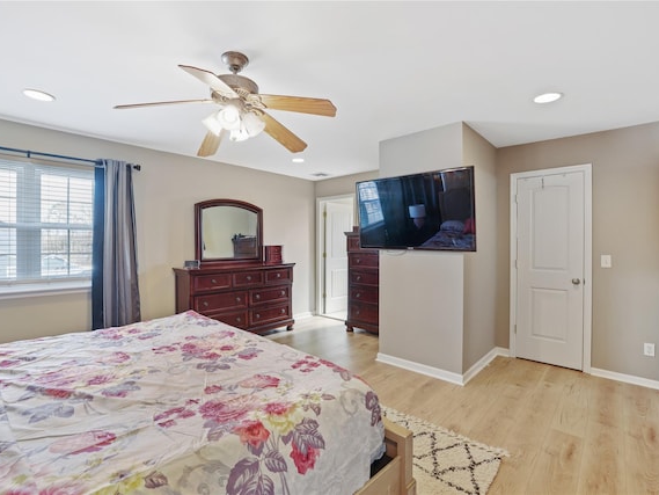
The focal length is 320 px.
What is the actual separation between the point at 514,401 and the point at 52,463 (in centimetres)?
298

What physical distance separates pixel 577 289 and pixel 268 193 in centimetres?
402

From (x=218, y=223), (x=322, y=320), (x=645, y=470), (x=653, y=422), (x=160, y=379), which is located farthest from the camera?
(x=322, y=320)

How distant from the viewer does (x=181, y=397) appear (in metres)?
1.30

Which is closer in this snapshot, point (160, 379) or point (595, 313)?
point (160, 379)

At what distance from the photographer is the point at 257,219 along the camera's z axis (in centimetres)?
476

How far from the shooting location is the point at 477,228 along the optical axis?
10.3ft

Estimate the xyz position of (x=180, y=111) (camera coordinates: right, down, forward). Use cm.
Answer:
(-124, -112, 263)

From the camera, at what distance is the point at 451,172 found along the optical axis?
285cm

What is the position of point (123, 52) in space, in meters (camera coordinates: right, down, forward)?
(-1.17, -1.11, 1.80)

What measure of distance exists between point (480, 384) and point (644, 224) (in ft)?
6.82

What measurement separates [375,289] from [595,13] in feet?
11.2

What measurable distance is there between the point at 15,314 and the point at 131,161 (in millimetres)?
1815

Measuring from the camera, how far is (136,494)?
31.3 inches

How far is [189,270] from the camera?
364 centimetres

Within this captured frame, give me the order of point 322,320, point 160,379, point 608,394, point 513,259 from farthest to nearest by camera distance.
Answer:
point 322,320 → point 513,259 → point 608,394 → point 160,379

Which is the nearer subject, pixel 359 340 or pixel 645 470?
pixel 645 470

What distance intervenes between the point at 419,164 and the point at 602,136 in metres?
1.77

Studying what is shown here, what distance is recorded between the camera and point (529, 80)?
218cm

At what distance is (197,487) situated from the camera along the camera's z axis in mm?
872

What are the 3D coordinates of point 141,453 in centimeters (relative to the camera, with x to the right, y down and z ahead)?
(-55, 61, 94)

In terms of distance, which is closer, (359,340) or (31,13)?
(31,13)

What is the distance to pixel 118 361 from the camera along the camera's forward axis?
1.67 m
